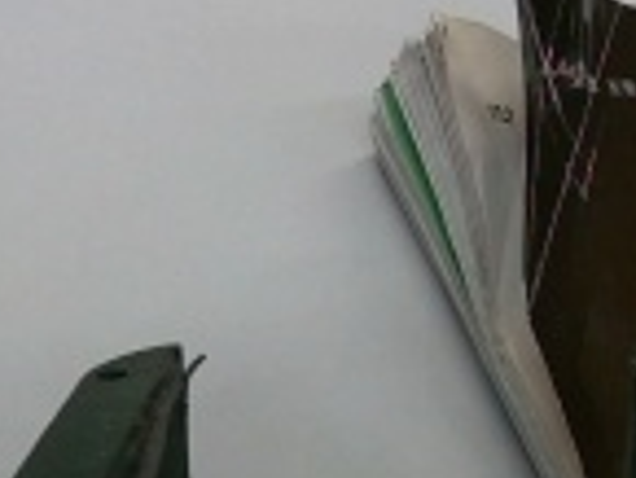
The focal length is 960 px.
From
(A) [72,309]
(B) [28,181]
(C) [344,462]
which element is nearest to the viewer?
(C) [344,462]

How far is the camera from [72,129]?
18.7cm

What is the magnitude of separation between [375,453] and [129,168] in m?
0.076

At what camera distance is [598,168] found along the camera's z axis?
0.154 meters

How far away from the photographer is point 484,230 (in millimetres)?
140

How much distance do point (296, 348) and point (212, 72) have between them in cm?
7.6

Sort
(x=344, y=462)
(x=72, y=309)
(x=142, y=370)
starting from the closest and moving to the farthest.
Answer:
(x=142, y=370) → (x=344, y=462) → (x=72, y=309)

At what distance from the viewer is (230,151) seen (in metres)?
0.182

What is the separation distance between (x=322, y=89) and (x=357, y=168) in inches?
1.01

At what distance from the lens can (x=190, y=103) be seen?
193 mm

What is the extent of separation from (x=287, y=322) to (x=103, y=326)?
0.029 metres

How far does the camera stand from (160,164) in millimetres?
179

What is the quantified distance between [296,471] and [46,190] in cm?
7.5

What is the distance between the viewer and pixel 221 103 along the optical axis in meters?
0.193

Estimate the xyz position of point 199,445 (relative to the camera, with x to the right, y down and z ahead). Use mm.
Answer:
(-17, 30, 134)

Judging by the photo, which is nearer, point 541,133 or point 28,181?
point 541,133

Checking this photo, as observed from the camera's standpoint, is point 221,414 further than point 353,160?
No

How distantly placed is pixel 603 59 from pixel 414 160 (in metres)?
0.037

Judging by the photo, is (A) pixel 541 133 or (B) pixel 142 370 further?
(A) pixel 541 133

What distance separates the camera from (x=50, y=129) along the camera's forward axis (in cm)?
18.7

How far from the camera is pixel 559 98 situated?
149 millimetres

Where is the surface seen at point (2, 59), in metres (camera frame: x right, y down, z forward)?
(-0.066, -0.037, 0.204)

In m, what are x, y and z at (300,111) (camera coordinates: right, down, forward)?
(-0.003, -0.024, 0.191)
